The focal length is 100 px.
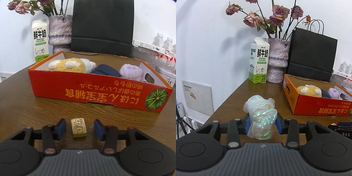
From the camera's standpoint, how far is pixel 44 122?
0.532 feet

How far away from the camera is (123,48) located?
0.358 metres

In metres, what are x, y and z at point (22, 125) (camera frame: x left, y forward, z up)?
(0.120, 0.148, -0.066)

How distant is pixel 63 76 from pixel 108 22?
306 millimetres

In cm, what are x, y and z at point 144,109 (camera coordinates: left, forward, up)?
(-13.0, 20.2, -4.6)

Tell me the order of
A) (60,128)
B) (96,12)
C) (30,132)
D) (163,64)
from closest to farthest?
(30,132), (60,128), (96,12), (163,64)

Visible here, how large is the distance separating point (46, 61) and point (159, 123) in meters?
0.327

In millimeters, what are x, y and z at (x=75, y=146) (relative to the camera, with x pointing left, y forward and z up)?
(17, 128, -84)

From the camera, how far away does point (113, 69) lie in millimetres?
292

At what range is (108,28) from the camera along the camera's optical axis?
0.341 metres

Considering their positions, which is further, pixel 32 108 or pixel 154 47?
pixel 154 47

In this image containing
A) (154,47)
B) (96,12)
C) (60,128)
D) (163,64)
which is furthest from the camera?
(163,64)

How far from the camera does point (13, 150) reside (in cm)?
4.1

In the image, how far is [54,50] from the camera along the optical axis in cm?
44.4

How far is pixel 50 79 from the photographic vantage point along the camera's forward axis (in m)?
0.191

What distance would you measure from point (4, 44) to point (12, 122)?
2.994ft

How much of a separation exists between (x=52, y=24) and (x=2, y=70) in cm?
87.3

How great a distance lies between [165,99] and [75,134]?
0.208 metres

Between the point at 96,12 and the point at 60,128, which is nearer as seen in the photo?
the point at 60,128

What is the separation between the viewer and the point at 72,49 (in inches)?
16.44

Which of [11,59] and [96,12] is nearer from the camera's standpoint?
[96,12]

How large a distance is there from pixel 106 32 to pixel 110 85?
0.901ft

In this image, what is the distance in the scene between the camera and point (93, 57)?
382mm
